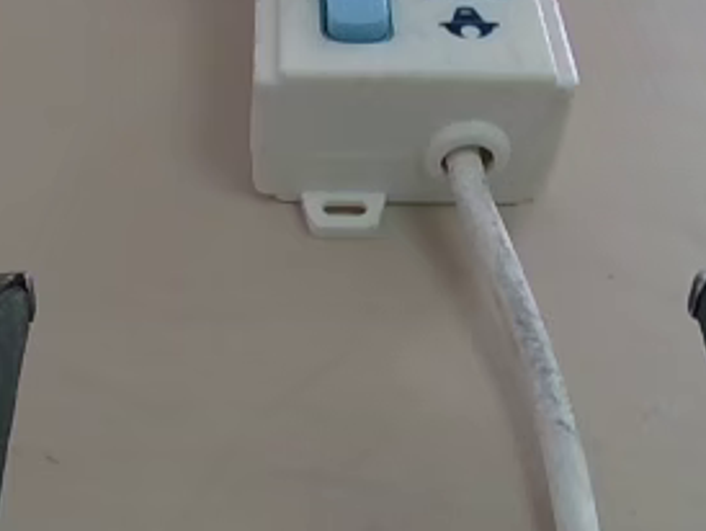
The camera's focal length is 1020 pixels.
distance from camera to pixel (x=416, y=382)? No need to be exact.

18 cm from the camera.

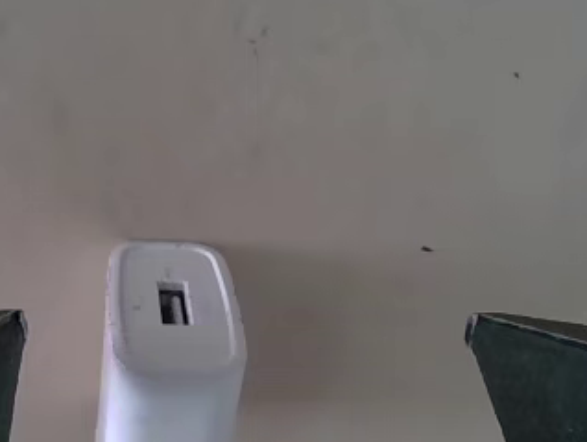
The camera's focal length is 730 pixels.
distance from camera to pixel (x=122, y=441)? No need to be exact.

11 cm from the camera.

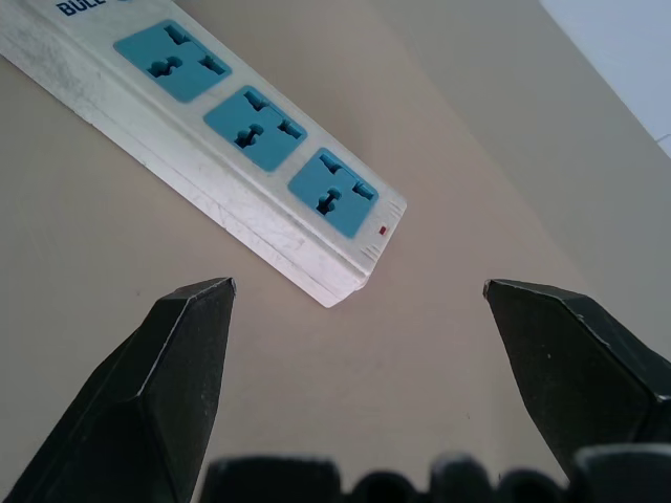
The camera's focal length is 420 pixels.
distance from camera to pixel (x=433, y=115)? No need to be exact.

34 cm from the camera.

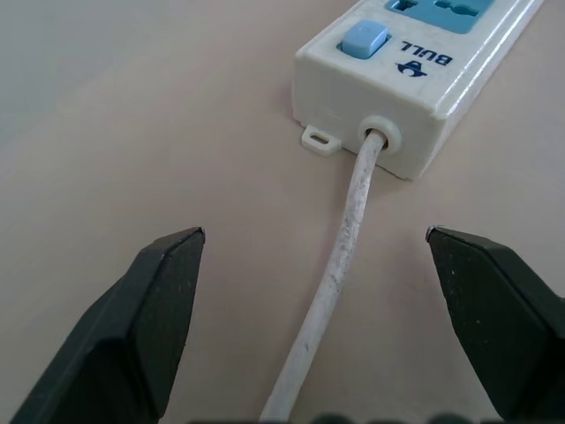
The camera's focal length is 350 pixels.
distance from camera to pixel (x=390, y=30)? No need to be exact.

13 cm from the camera.

